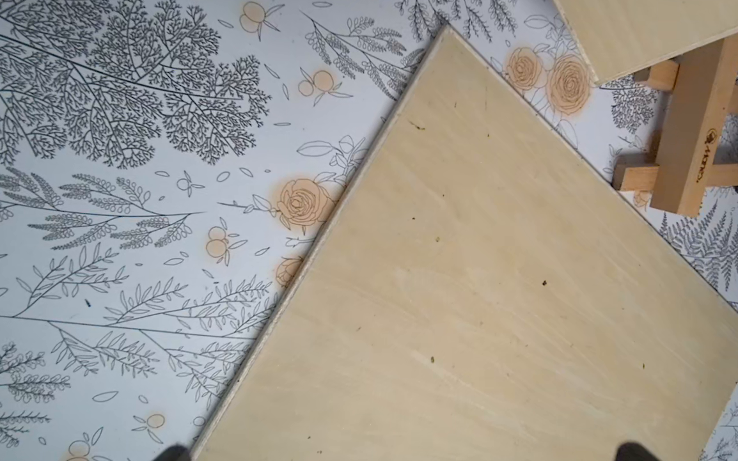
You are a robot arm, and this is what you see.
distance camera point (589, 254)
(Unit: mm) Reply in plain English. From the lens, point (589, 254) is about 327 mm away.
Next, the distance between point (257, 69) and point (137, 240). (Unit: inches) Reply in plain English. A string stretched from point (257, 69) to point (137, 240) would measure 4.2 in.
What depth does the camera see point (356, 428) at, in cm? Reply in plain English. Seen from the camera, point (356, 428) lies at a depth of 28.9 cm.
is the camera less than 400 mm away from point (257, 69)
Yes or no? Yes.
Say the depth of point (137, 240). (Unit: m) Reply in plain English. Point (137, 240) is at a depth of 0.235 m.
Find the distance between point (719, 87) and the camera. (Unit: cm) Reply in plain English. The depth of point (719, 87) is 28.5 cm.
